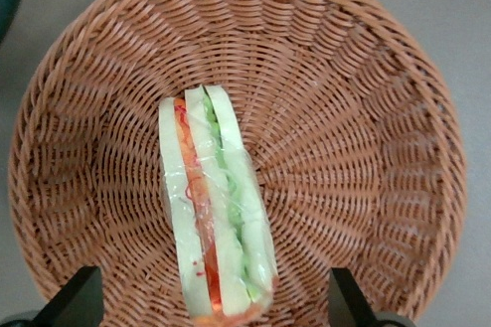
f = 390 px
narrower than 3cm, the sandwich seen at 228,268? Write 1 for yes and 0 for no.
0
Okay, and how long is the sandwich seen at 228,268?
15.0cm
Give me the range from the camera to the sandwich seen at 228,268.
19.7cm
